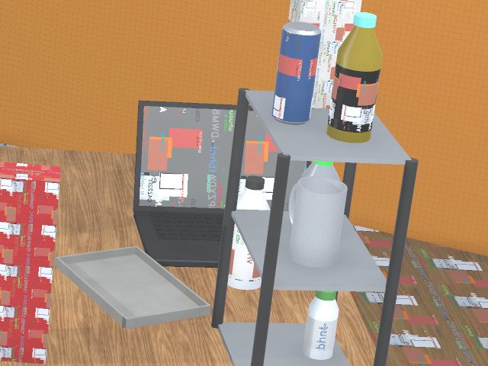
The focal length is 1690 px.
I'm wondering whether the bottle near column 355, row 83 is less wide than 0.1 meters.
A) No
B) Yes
B
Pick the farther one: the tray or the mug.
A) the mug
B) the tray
B
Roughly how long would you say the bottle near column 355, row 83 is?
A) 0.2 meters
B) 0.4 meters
A
